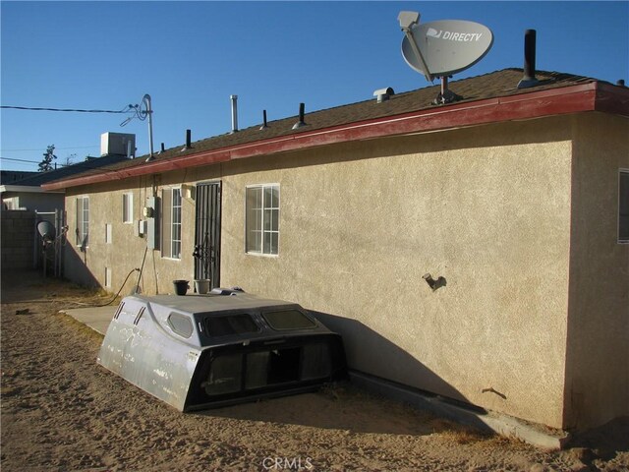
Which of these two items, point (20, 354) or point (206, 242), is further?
point (206, 242)

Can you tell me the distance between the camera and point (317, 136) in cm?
689

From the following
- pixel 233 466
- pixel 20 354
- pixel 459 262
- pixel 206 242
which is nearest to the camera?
pixel 233 466

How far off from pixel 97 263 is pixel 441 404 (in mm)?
11611

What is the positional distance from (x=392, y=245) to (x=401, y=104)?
7.27 ft

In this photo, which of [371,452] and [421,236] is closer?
[371,452]

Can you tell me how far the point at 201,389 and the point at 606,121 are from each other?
14.2 ft

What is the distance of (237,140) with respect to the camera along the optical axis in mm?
10703

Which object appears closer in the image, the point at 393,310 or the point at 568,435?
the point at 568,435

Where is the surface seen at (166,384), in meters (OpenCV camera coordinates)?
(-1.45, 1.46, 5.80)

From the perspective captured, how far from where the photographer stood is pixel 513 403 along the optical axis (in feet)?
16.8

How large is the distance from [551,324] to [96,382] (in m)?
4.94

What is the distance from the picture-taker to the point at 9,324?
34.4ft

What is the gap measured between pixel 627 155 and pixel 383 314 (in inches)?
110

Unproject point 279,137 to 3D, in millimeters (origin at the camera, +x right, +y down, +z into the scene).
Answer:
(-449, -1272, 7625)

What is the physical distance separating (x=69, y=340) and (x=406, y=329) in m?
5.66

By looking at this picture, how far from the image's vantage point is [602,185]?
198 inches

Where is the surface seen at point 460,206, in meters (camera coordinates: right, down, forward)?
(1.38, -0.27, 5.60)

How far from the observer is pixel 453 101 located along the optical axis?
5.98 meters

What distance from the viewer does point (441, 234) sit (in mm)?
5770

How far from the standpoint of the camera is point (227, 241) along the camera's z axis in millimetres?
9234

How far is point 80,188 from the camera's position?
1641 centimetres

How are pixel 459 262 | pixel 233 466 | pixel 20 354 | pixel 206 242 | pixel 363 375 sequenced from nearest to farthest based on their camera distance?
pixel 233 466 < pixel 459 262 < pixel 363 375 < pixel 20 354 < pixel 206 242
